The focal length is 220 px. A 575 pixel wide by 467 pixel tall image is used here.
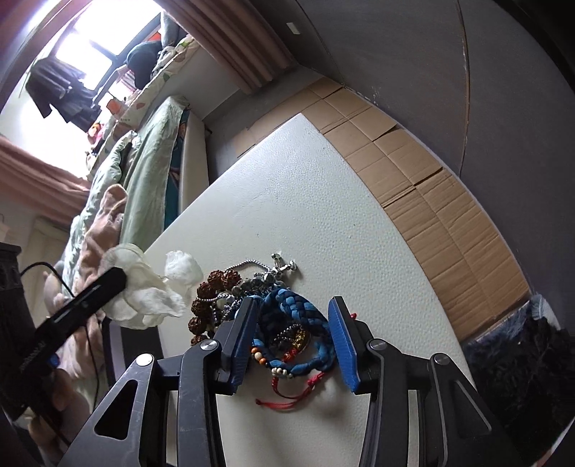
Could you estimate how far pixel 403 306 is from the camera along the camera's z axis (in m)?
0.121

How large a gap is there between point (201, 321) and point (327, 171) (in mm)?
179

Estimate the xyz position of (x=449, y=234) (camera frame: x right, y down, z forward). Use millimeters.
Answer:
(424, -34, 482)

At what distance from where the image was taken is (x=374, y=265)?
14.0cm

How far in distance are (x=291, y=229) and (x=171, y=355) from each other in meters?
0.212

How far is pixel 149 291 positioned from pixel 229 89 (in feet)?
5.640

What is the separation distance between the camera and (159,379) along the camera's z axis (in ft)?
0.199

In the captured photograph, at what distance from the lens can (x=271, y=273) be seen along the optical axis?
16.8 centimetres

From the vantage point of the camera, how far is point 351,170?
17.2 cm

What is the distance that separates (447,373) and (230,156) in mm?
1293

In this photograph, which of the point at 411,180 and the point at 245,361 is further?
the point at 411,180

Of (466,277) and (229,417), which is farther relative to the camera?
(466,277)

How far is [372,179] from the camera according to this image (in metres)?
0.657

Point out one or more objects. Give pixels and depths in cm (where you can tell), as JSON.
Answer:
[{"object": "red cord", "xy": [287, 406]}, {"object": "pouch", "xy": [144, 298], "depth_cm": 12.4}, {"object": "white table", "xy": [288, 201], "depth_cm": 20.0}, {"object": "cardboard-covered floor", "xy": [442, 201], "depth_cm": 51.5}, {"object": "blue braided bracelet", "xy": [298, 323]}, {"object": "silver chain", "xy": [266, 273]}]

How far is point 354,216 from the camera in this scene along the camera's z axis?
0.159 metres

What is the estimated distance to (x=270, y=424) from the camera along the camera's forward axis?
0.135 metres

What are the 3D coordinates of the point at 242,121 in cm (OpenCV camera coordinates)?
(-31.7, -82.2, 125.2)

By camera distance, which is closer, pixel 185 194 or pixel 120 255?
pixel 120 255
